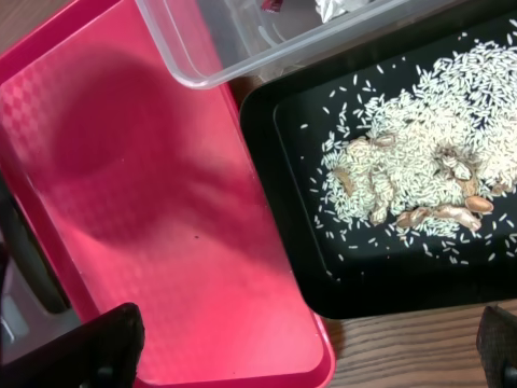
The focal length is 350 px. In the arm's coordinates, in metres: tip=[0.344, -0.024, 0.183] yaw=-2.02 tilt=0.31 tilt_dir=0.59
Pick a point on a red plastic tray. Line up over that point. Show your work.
Red plastic tray: at (115, 144)
Spot straight below the gripper: (376, 176)
Offset right in the image ≈ -0.253 m
Offset up in the image ≈ 0.011 m
Image right, in the arm's axes = (cos(yaw), sin(yaw)) = (cos(-2.02), sin(-2.02)) = (-0.434, -0.901)
Image up, in the arm's axes = (-sin(yaw), cos(yaw)) = (0.901, -0.434)
Move = offset right × image right + offset up × image up = -0.253 × (-0.434, -0.901) + 0.011 × (0.901, -0.434) = (0.120, 0.223) m
New position = tip + move = (0.344, -0.024) + (0.120, 0.223) = (0.464, 0.199) m
Length of the move = √(0.120² + 0.223²) = 0.253 m
Lined up before moving (within 0.02 m)? 0.253 ≥ 0.02, so no
